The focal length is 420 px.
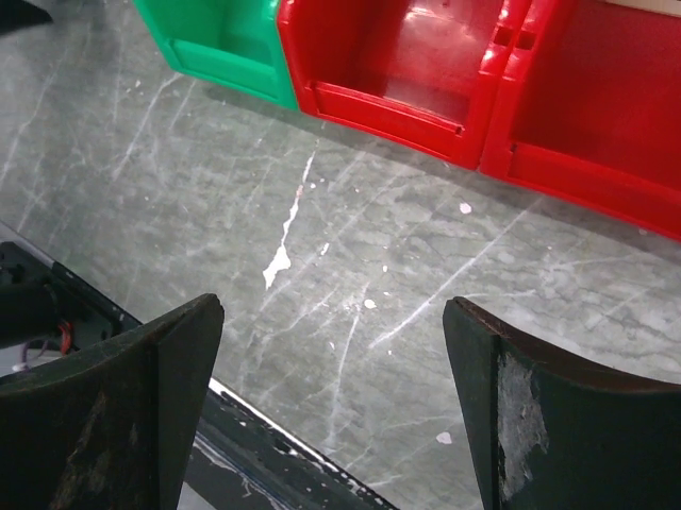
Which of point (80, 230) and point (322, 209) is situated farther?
point (80, 230)

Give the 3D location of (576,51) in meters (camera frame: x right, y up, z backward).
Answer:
(0.126, 0.111, -0.229)

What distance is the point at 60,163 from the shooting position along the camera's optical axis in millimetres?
429

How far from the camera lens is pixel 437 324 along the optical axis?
28.3 cm

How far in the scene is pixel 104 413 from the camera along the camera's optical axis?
0.079 m

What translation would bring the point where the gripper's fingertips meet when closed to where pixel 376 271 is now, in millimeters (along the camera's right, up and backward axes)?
(23, 3, -148)

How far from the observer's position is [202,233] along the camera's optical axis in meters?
0.360

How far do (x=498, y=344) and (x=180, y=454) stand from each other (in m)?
0.090

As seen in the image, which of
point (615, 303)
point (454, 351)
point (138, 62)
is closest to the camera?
point (454, 351)

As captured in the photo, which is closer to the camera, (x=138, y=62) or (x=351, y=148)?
(x=351, y=148)

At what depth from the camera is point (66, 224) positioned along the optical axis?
1.432 feet

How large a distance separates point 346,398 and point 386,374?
1.62 inches

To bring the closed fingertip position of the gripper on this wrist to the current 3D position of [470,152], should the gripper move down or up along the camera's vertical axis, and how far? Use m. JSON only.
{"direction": "up", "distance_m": 0.070}

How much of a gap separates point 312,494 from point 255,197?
0.248 m

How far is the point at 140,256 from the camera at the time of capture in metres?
0.395

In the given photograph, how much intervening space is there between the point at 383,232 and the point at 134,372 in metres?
0.217

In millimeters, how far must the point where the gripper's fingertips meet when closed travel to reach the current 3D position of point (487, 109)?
118

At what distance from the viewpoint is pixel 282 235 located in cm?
32.6

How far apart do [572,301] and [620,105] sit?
0.112m

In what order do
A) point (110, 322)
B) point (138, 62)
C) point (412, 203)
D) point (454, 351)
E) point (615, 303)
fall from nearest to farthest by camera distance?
point (454, 351) → point (615, 303) → point (412, 203) → point (138, 62) → point (110, 322)

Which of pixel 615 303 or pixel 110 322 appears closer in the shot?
pixel 615 303

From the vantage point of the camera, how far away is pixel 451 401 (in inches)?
11.22

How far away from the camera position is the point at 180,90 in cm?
35.2

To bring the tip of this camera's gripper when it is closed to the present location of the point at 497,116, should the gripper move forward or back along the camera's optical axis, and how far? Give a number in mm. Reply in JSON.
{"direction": "forward", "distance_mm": 44}

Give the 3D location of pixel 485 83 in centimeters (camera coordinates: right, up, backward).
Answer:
(6.1, 7.5, -18.4)

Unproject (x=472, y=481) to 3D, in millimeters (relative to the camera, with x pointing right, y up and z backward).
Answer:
(86, -158, -285)

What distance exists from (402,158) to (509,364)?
8.21 inches
